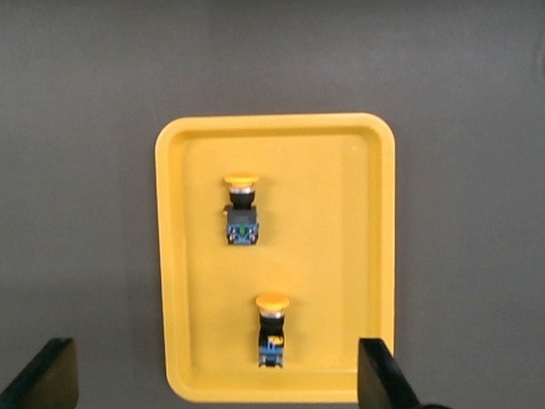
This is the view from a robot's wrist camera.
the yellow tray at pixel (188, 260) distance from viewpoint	57.8 centimetres.
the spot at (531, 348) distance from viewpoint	59.7 centimetres.
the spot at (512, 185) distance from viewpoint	56.8 centimetres.
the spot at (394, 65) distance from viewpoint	54.8 centimetres.
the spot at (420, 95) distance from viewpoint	55.3 centimetres.
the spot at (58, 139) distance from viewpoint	55.9 centimetres.
